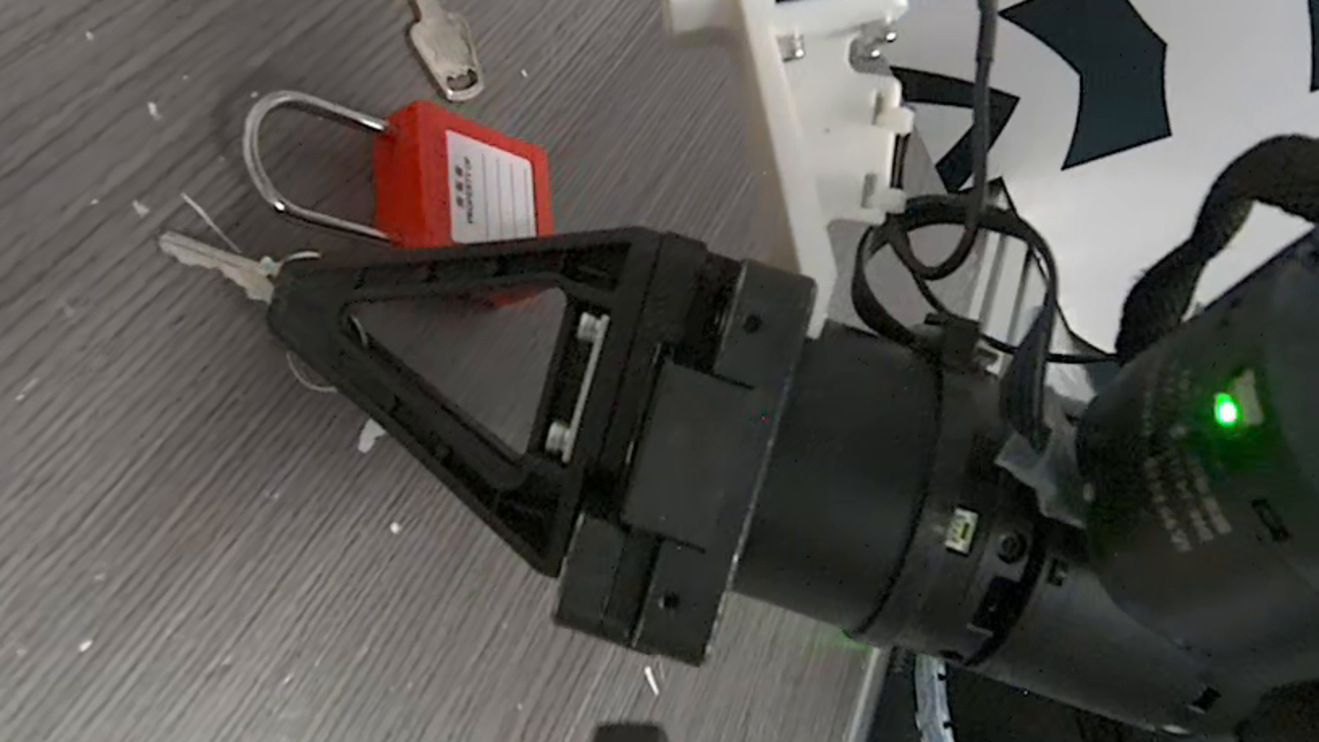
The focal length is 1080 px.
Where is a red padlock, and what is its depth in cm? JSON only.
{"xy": [458, 177], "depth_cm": 26.9}
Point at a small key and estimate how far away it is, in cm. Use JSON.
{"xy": [435, 28], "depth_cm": 30.0}
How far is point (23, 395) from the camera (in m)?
0.198
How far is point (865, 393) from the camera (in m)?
0.207
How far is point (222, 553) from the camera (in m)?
0.222
